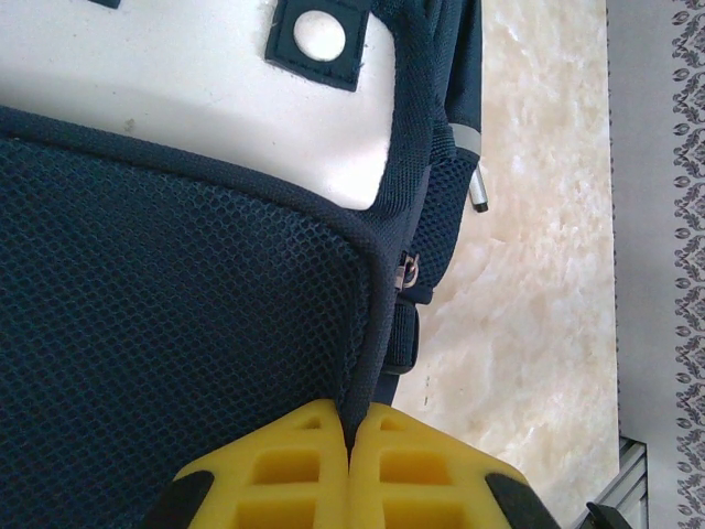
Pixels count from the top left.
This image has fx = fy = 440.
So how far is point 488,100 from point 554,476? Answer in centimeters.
36.5 centimeters

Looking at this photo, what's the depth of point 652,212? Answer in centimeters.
51.9 centimeters

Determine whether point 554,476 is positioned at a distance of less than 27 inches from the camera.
yes

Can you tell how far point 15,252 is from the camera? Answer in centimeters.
8.5 centimeters

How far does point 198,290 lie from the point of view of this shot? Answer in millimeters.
93 millimeters

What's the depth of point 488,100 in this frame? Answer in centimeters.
34.1 centimeters

